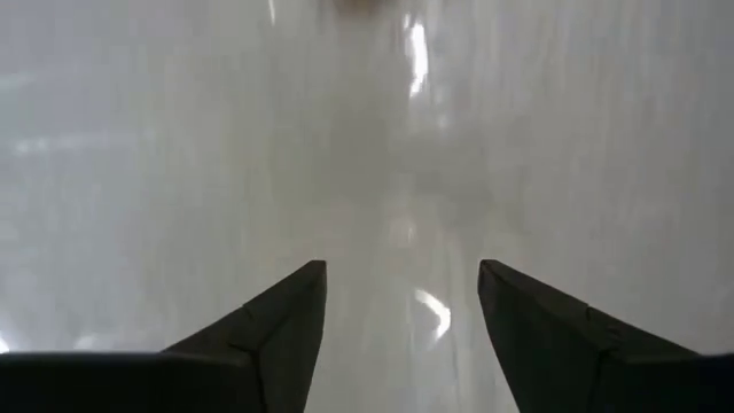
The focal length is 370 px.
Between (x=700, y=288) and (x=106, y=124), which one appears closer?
(x=106, y=124)

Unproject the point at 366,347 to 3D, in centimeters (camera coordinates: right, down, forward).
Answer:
(-0.2, 7.6, 20.6)

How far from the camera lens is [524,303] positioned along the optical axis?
0.08 m

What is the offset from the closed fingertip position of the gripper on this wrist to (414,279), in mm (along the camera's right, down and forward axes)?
(13, 17, 85)

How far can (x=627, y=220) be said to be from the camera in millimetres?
187

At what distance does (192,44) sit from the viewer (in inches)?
6.27

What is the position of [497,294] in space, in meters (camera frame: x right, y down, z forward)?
(0.032, 0.021, 0.092)

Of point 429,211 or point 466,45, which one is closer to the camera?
point 466,45

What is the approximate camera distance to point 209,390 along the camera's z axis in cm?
4.5

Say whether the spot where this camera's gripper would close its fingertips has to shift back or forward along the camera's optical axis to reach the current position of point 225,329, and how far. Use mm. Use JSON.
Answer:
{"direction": "back", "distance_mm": 44}

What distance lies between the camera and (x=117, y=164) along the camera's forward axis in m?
0.17

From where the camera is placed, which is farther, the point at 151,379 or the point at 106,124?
the point at 106,124

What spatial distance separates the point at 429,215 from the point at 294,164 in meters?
0.07

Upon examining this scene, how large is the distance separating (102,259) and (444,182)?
0.579 ft

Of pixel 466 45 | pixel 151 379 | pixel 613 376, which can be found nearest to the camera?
pixel 151 379

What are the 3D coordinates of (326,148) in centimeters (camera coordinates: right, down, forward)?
(-2.1, -2.9, 17.3)

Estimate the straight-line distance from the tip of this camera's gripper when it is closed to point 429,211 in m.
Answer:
0.08

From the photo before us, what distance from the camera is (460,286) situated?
196 millimetres

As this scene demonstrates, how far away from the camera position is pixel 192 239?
18.5 cm

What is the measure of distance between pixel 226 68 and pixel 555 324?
159mm

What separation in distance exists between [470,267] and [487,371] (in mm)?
68

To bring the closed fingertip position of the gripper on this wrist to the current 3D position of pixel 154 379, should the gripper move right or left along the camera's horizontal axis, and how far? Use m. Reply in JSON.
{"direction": "left", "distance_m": 0.031}

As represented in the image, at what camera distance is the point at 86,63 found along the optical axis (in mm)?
161

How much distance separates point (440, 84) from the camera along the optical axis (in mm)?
166

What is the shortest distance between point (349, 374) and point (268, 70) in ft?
0.54

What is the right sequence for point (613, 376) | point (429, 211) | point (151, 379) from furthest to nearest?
point (429, 211) → point (613, 376) → point (151, 379)
